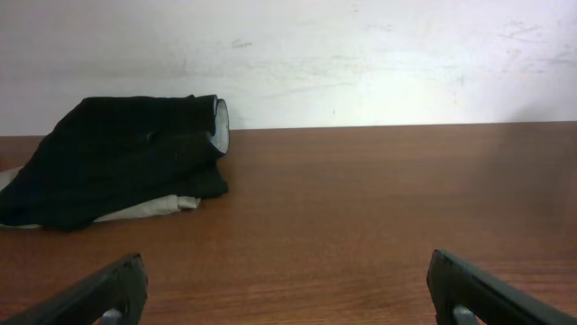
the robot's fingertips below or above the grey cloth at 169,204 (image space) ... below
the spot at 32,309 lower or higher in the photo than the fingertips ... lower
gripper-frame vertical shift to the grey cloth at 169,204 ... down: 13.5cm
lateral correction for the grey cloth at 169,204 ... left
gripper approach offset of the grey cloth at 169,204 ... 23.4cm
